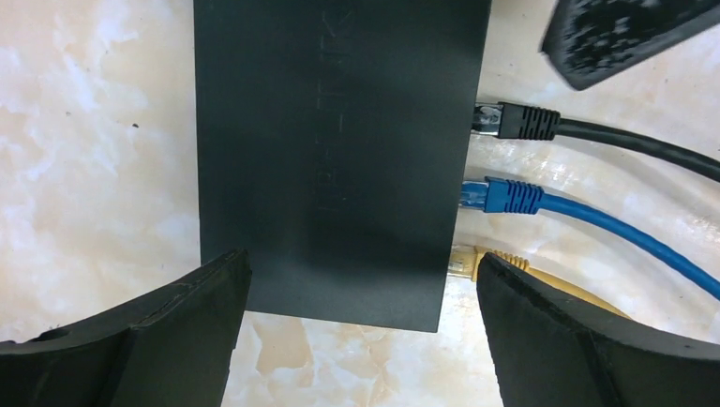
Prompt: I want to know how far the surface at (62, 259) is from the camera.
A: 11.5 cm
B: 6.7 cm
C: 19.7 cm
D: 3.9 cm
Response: C

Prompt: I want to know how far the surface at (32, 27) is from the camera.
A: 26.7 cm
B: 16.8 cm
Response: B

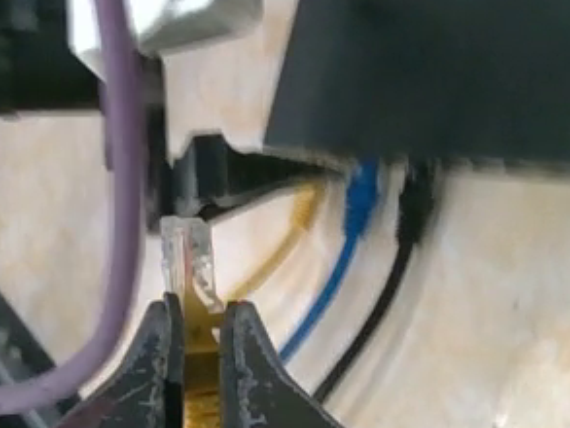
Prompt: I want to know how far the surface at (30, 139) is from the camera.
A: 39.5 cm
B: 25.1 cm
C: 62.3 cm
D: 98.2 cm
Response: C

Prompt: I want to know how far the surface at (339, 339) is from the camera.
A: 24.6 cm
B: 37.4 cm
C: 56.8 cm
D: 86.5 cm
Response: B

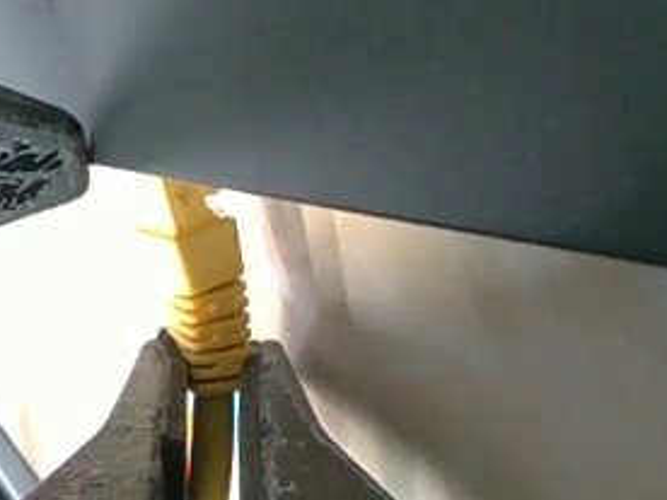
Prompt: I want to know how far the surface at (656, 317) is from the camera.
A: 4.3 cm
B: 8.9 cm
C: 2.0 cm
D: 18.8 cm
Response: B

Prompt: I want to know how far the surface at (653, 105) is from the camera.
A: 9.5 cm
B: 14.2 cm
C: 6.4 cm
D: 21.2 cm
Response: C

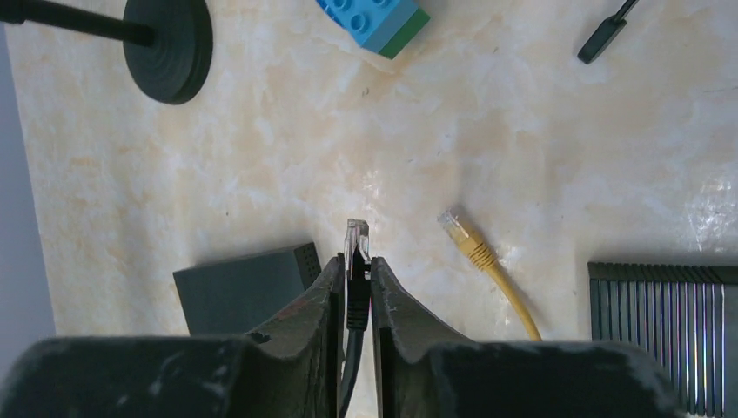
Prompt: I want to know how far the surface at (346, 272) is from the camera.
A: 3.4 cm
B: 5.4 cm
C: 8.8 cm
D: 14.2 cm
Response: D

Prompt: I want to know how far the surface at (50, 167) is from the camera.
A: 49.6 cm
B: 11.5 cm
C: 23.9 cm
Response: A

